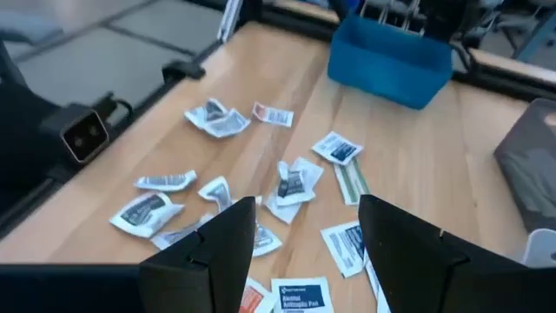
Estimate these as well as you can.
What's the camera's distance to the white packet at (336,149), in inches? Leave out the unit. 14.2
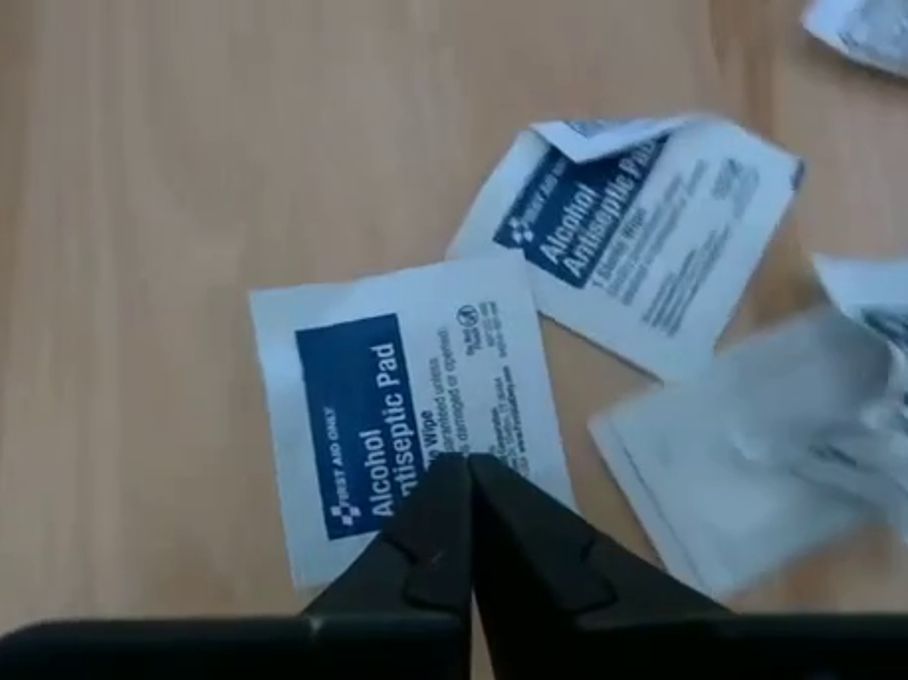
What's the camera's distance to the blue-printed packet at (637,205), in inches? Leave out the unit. 4.8
